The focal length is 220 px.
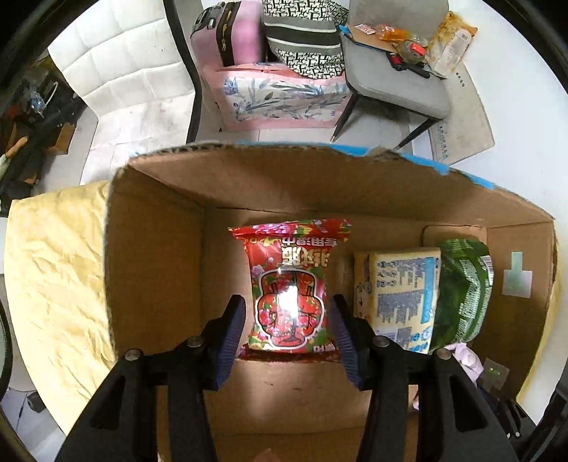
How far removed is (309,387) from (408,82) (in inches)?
33.78

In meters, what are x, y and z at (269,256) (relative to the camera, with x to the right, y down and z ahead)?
(-0.010, 0.018, 0.154)

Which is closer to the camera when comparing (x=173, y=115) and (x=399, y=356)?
(x=399, y=356)

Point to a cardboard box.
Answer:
(155, 249)

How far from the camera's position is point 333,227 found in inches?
5.70

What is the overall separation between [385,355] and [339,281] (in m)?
0.12

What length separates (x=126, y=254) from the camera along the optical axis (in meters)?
0.09

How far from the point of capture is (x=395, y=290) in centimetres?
13.8

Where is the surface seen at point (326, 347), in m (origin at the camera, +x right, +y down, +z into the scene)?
(0.031, 0.083, 0.141)

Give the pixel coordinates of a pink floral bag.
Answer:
(280, 99)

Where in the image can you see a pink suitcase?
(231, 31)

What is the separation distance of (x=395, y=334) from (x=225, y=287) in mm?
145

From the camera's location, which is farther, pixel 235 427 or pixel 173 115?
pixel 173 115

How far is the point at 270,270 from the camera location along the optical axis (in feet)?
0.49

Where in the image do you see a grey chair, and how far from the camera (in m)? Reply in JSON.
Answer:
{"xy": [391, 71], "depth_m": 0.535}

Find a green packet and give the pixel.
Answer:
(462,289)

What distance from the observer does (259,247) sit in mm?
157

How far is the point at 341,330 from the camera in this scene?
9.2cm

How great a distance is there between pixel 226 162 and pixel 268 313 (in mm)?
101

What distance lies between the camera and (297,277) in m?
0.14

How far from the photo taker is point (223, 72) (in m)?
0.60

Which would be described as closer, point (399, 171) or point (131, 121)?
point (399, 171)

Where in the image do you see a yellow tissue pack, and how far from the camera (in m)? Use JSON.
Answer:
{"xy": [402, 295], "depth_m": 0.138}
